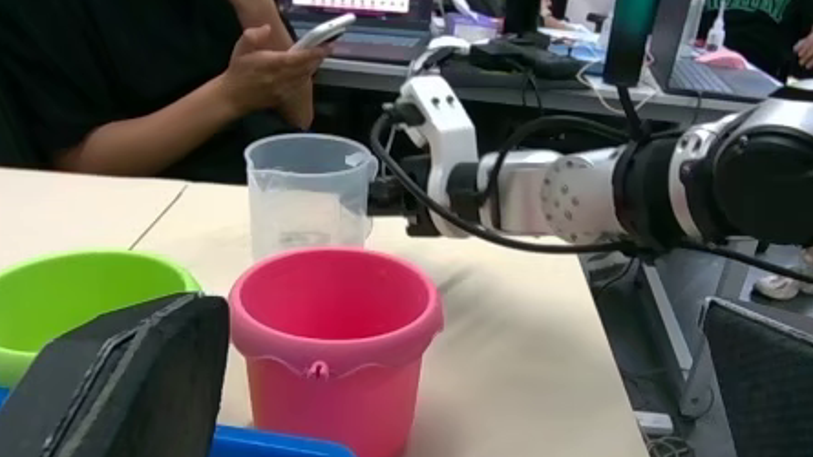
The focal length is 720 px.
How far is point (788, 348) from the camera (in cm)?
8.0
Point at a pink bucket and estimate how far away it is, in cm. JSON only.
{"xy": [307, 353], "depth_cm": 33.7}
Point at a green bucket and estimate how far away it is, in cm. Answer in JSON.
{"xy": [39, 298], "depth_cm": 39.4}
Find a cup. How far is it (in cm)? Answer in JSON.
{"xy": [307, 178], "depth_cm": 48.8}
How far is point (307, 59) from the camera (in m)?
0.916
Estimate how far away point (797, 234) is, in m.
0.374
